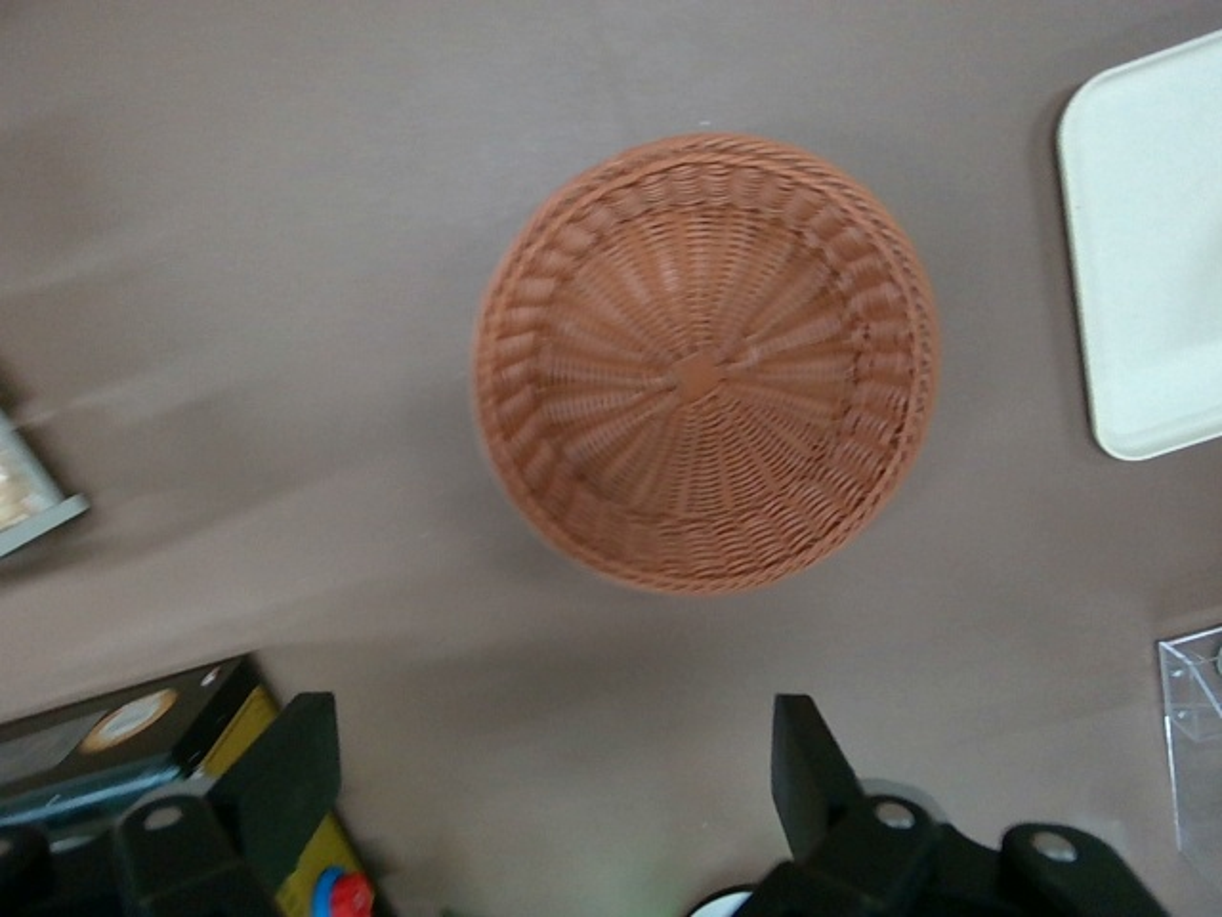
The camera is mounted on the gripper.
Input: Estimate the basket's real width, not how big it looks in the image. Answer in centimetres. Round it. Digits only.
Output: 28
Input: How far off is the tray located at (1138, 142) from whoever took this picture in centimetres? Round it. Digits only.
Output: 47
